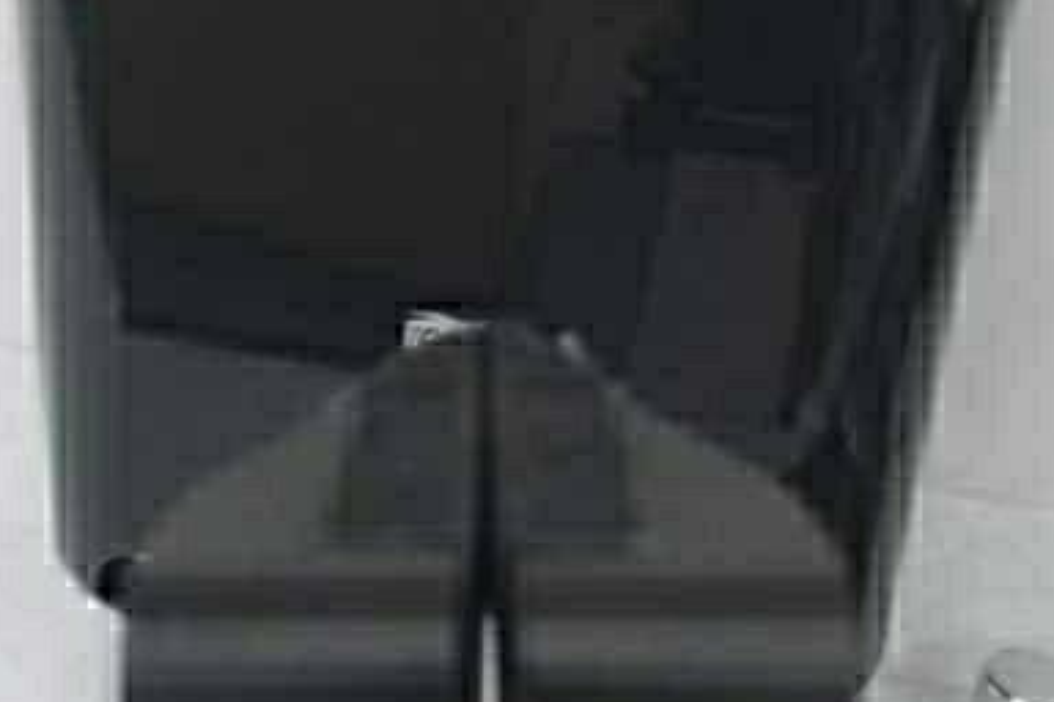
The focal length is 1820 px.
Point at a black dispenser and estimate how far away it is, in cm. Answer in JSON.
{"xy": [533, 64], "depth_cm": 50.4}
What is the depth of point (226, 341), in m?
0.563
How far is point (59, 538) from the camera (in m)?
0.629
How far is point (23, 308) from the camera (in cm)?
77.4
